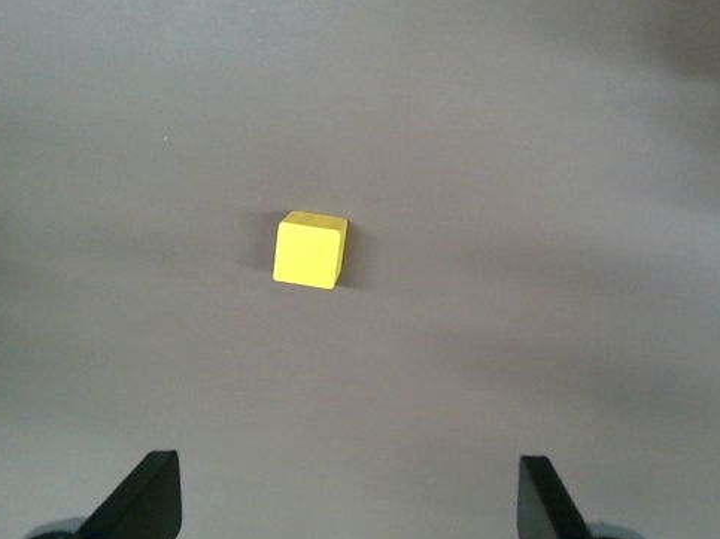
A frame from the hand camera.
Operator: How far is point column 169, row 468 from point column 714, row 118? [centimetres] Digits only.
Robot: 48.2
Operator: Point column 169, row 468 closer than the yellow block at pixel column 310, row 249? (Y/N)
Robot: Y
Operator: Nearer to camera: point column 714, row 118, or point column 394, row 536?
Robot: point column 714, row 118
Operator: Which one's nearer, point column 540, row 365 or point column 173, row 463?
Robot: point column 173, row 463
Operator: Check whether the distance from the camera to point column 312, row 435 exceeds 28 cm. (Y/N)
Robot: Y
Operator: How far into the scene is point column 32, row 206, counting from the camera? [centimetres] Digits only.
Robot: 52.0
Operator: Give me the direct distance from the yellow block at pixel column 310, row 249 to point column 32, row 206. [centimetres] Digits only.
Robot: 26.0
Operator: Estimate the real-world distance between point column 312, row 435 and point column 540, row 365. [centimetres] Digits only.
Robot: 22.7
